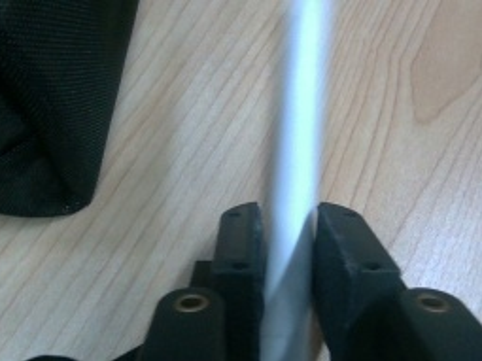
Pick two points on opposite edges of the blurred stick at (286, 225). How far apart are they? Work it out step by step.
Physical size ≈ 1.1 cm
Edge pixels: (266, 225), (312, 227)
Apparent size = √((312 − 266)² + (227 − 225)²) = 46 px
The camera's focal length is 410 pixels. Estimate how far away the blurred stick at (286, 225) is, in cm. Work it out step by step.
Distance = focal length × physical size ÷ apparent size = 410 × 1.1 ÷ 46 = 9.8 cm
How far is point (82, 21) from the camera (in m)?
0.09
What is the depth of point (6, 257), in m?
0.11
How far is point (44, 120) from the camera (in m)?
0.09
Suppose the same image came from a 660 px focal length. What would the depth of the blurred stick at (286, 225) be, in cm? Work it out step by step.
Distance = focal length × physical size ÷ apparent size = 660 × 1.1 ÷ 46 = 15.8 cm
